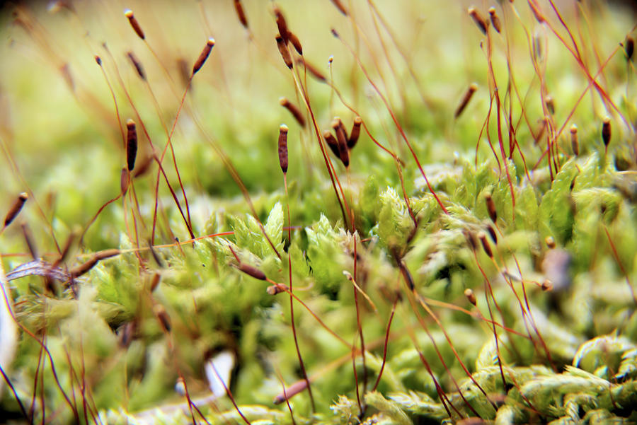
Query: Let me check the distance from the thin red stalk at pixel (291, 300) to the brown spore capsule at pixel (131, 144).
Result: 1.4 centimetres.
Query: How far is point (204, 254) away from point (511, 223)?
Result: 2.1 centimetres.
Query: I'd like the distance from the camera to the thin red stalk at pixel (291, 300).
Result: 2.8 centimetres.
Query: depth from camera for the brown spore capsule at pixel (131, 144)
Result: 3.0 centimetres.
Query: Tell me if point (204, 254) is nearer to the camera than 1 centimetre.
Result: No.
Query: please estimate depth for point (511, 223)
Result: 3.3 centimetres.
